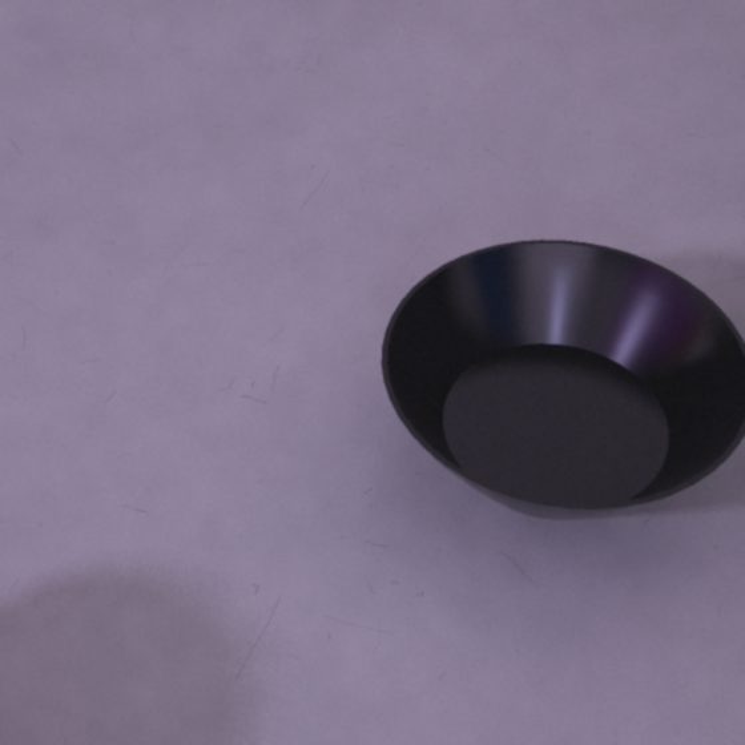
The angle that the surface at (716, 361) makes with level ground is 60 deg.
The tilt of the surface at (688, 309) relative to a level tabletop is 61 deg.
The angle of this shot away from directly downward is 43 deg.
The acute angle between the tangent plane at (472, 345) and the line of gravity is 34 deg.
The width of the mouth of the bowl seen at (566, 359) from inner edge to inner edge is 3.5 inches.
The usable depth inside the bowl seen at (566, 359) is 1.0 inches.
